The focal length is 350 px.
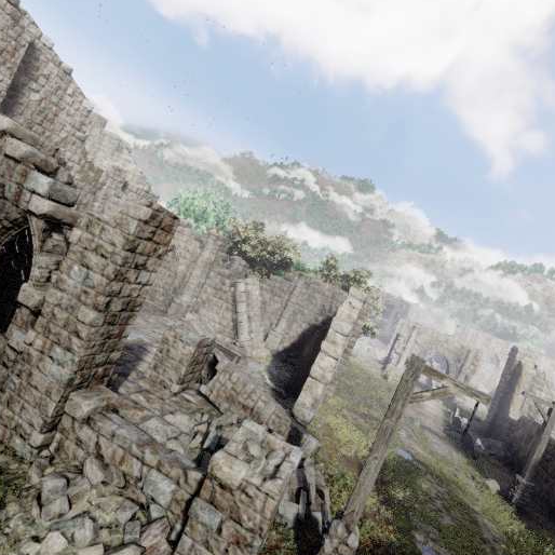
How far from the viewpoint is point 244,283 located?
2156 centimetres

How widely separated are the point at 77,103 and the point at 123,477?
22094 mm

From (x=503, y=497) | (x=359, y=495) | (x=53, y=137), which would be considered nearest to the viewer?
(x=359, y=495)

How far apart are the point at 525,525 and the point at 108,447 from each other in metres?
15.9

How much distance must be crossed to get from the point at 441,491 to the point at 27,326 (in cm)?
1458

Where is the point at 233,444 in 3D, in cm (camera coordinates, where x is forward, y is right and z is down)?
(667, -83, 317)

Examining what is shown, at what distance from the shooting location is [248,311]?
69.7 feet

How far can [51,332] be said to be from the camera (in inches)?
286

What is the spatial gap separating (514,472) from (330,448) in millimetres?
14623

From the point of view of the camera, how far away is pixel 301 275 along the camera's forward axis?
83.7ft

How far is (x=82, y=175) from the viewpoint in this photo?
23.2 meters

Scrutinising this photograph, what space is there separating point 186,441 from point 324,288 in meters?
17.4

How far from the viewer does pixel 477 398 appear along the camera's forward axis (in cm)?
632

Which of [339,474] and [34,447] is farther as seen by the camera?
[339,474]

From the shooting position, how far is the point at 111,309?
736cm

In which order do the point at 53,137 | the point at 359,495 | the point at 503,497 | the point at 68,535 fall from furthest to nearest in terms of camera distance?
the point at 53,137 > the point at 503,497 > the point at 359,495 > the point at 68,535

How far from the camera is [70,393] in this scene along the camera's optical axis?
7.28 m

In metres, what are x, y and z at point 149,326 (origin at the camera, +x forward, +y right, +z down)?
(18.24, -6.67, 2.55)

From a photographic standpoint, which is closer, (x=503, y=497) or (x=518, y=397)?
(x=503, y=497)

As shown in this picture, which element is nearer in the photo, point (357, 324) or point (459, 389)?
point (459, 389)

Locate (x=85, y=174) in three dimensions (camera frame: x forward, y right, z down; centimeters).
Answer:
(2334, -1287, -695)

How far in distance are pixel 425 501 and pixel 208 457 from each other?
26.1ft

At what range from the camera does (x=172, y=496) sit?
652cm
